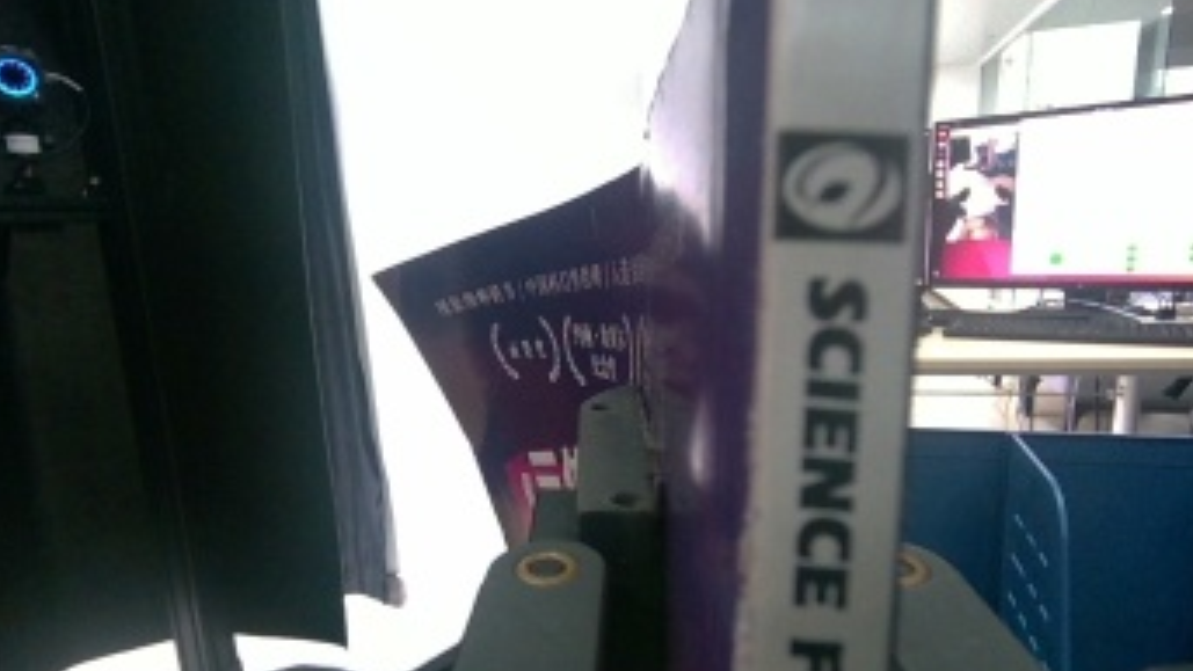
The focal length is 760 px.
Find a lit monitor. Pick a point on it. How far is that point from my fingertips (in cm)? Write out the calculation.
Where the fingertips would meet: at (670, 446), depth ~ 11.2 cm
Lit monitor: at (1118, 186), depth ~ 148.9 cm
Ahead = object depth - fingertip depth = 148.9 - 11.2 = 137.7 cm
Right of the fingertips ~ 99.9 cm
Down from the fingertips ~ -43.6 cm
Total distance = sqrt(ahead**2 + right**2 + down**2) = sqrt(137.7**2 + 99.9**2 + (-43.6)**2) = 175.6 cm
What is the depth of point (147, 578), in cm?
148.1
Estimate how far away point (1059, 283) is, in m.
1.585
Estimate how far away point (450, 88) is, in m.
1.812
